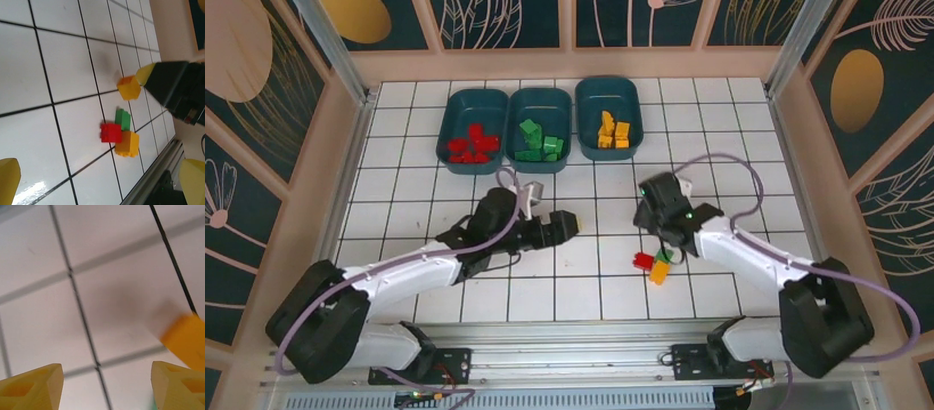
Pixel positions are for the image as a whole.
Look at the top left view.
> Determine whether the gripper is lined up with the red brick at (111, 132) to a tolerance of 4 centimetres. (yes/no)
No
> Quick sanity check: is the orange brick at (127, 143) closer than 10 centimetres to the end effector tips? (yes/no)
No
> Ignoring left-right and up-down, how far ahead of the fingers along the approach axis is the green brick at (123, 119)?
Roughly 21 centimetres
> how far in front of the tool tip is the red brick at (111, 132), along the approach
Roughly 17 centimetres
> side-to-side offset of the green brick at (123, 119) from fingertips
Right 5 centimetres
